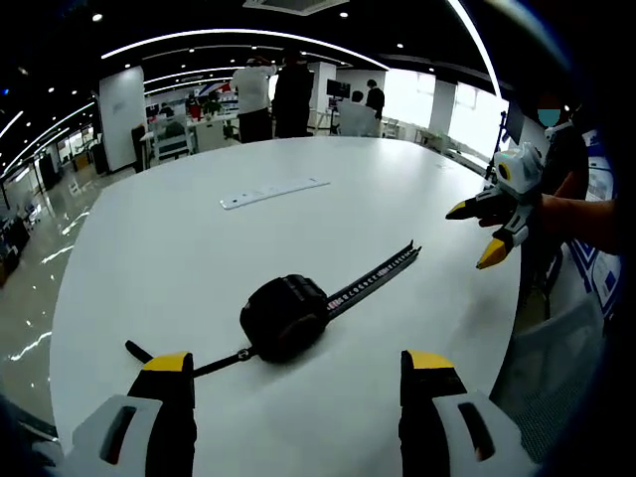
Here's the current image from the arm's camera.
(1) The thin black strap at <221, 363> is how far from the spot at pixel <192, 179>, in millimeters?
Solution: 557 millimeters
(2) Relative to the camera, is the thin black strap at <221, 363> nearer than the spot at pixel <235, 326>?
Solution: Yes
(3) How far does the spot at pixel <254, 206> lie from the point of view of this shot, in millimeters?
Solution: 439 millimeters
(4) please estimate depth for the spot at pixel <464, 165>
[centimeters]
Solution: 233.0 centimeters
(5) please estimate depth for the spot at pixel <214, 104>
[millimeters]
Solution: 2492 millimeters
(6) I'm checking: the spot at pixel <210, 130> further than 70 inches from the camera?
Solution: Yes
